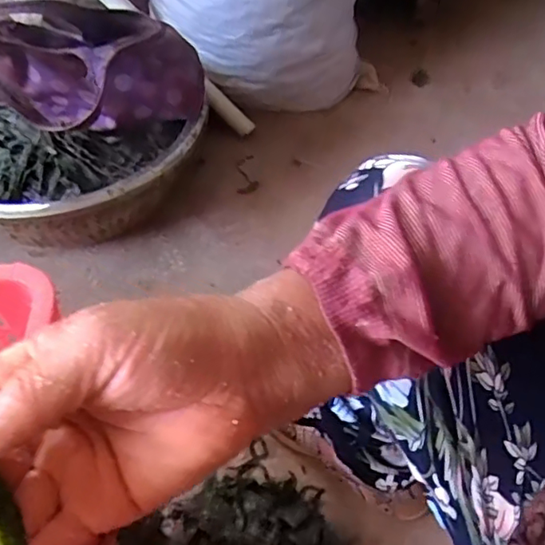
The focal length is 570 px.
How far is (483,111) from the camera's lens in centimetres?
120.7

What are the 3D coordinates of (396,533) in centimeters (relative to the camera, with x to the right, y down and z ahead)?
(13.2, 27.3, 60.7)

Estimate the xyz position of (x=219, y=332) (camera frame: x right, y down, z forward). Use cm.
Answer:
(-1.9, 2.1, 21.3)

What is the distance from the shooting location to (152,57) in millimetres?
761

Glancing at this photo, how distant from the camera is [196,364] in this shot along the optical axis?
0.669 ft

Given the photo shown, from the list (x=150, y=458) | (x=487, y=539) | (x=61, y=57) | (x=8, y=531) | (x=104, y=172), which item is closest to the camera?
(x=8, y=531)

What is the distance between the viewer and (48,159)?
80.1 cm

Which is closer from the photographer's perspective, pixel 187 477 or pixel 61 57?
pixel 187 477

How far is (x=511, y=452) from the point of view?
33.0cm

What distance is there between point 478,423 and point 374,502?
326mm

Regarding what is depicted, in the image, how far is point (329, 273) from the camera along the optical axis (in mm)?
231

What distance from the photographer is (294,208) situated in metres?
0.953

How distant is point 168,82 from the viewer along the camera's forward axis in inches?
30.98

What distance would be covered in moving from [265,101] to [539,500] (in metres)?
0.874

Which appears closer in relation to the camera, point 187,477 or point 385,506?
point 187,477

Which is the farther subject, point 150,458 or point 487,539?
point 487,539

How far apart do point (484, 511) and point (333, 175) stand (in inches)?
28.85

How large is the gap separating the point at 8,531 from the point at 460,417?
242 mm

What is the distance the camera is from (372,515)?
615mm

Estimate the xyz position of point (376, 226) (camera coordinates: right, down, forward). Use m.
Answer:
(0.046, -0.021, 0.246)

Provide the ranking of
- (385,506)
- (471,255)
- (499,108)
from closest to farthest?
1. (471,255)
2. (385,506)
3. (499,108)

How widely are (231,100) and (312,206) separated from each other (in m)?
0.252

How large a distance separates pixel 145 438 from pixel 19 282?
295 millimetres
